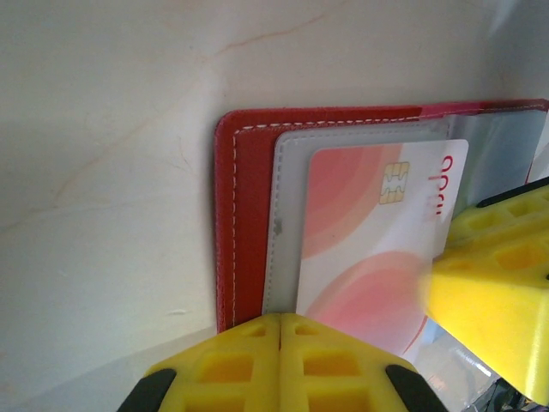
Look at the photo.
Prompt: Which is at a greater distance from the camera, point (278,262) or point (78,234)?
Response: Point (278,262)

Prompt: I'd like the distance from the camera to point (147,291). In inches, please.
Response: 2.8 inches

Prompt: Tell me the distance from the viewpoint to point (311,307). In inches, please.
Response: 3.8 inches

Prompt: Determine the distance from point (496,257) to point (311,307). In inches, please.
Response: 2.2 inches

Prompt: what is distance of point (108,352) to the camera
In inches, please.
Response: 2.8 inches

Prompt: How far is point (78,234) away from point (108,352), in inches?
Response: 1.1 inches

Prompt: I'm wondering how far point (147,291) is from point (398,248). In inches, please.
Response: 3.0 inches

